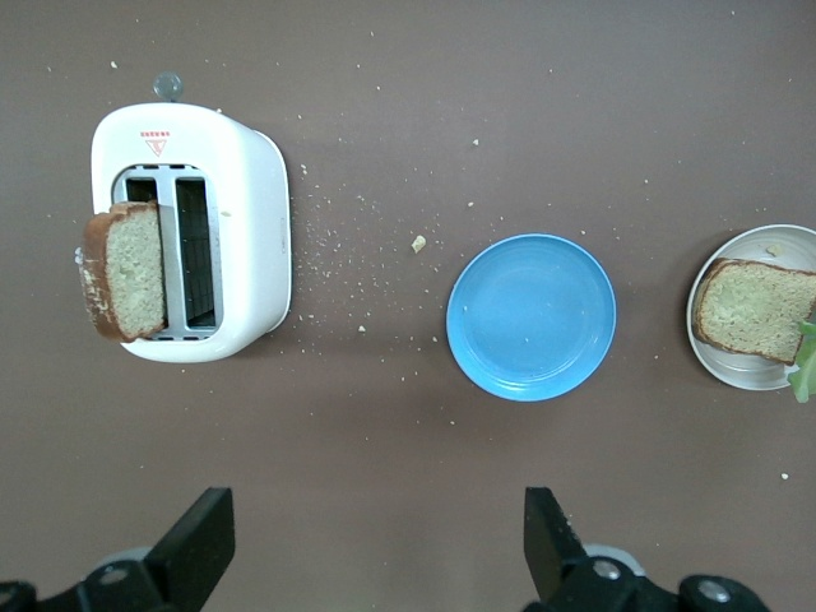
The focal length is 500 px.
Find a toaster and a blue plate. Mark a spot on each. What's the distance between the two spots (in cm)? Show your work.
Toaster: pixel (213, 172), depth ≈ 40.8 cm
Blue plate: pixel (531, 306), depth ≈ 58.9 cm
Gap in the image plane ≈ 32.5 cm
Depth gap = 58.9 − 40.8 = 18.1 cm
Straight-line distance = √(gap in the image plane² + depth gap²) = √(32.5² + 18.1²) = 37.2 cm
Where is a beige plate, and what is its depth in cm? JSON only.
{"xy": [749, 372], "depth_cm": 60.0}
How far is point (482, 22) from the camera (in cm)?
53.9
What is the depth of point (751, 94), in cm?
55.5
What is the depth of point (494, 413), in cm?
61.8
